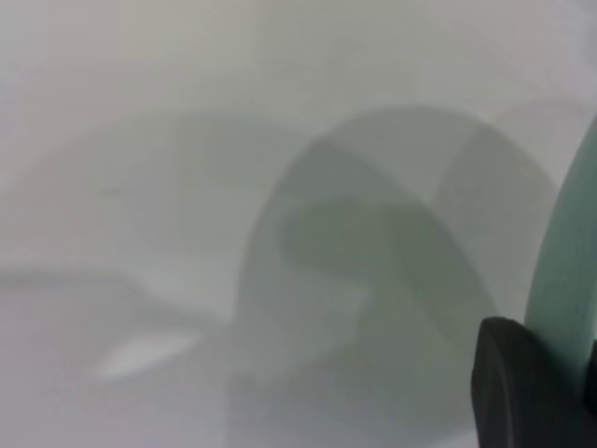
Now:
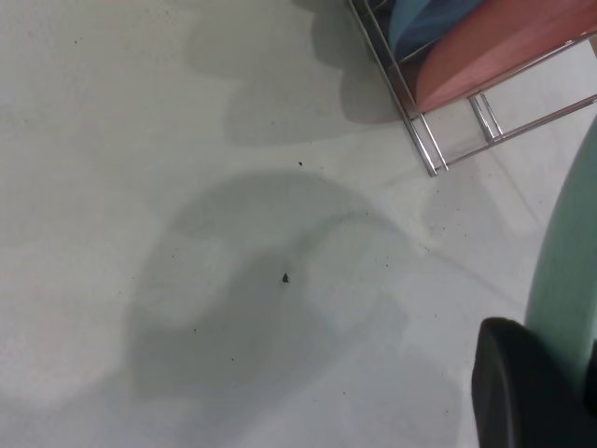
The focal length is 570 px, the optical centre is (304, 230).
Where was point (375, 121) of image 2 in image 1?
out of view
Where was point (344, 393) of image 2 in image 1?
out of view
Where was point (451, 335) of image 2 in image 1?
out of view
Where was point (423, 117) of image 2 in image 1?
out of view
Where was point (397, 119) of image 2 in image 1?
out of view
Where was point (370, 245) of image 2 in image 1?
out of view
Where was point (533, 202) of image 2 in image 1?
out of view
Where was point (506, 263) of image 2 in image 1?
out of view
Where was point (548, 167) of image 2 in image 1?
out of view
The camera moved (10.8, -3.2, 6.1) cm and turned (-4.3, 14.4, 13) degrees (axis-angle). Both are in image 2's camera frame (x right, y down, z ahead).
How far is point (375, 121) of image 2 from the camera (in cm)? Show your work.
Same point in image 1: out of view, so can't triangulate
Depth by eye ≈ 34.7 cm
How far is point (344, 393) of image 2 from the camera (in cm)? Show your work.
Same point in image 1: out of view, so can't triangulate
Depth by eye ≈ 28.7 cm
